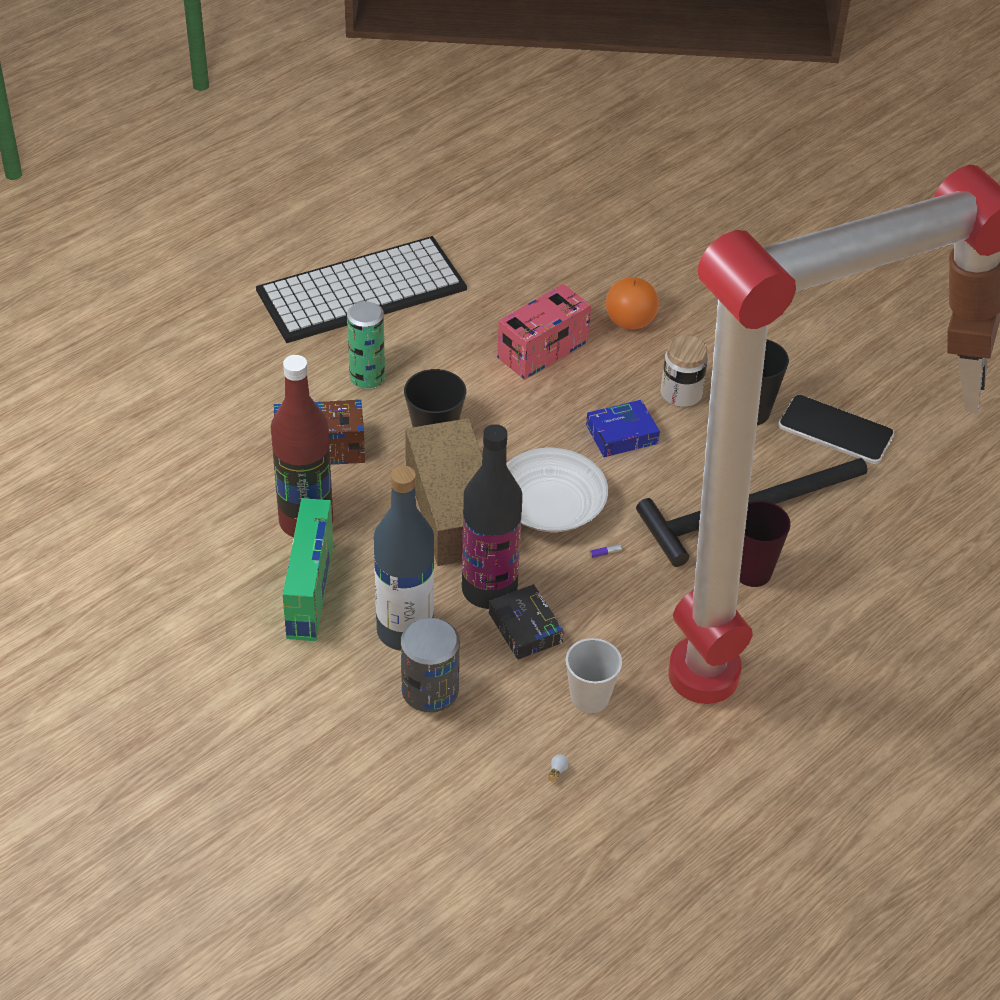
[request] Tell me the distance from the viewpoint to the bottle seen at (403, 562). [feet] Round it.
[reply] 8 ft
[request] camera to the can seen at (366, 345) distance pls
[feet] Round it.
[reply] 9 ft
[request] What's the camera's distance to the spot at pixel (702, 576) in feet? Round it.
[reply] 8 ft
[request] distance from the can seen at (366, 345) to the bowl seen at (558, 488) in feet? Round it.
[reply] 1 ft
[request] Quick one: depth of the bowl seen at (558, 488) in feet? Round it.
[reply] 9 ft
[request] Depth check: which is nearer the camera, the spot at pixel (818, 219) or the spot at pixel (938, 513)?
[reply] the spot at pixel (938, 513)
[request] Tell me the distance from the viewpoint to the spot at pixel (6, 285). [feet] Round it.
[reply] 10 ft
[request] Work out how far the spot at pixel (393, 253) is from the camera's viewpoint. [feet] Round it.
[reply] 10 ft
